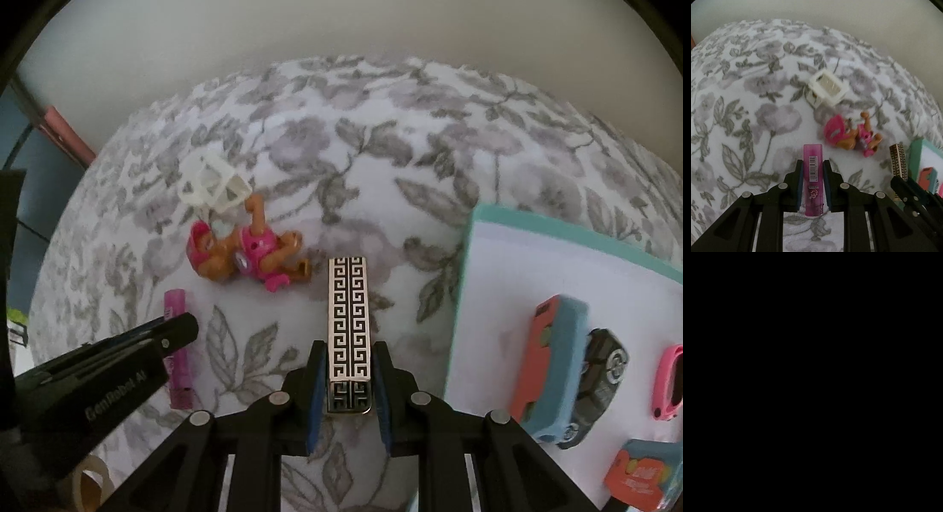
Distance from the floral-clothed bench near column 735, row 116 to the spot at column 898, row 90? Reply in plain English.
Roughly 0.323 metres in a straight line.
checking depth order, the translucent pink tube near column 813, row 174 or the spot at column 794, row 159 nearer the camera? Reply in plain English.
The translucent pink tube near column 813, row 174 is nearer.
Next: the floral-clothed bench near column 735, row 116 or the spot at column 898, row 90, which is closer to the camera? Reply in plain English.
The closer one is the floral-clothed bench near column 735, row 116.
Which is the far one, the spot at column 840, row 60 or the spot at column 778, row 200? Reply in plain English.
the spot at column 840, row 60
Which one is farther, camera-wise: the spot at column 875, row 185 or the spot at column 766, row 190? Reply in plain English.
The more distant is the spot at column 875, row 185.
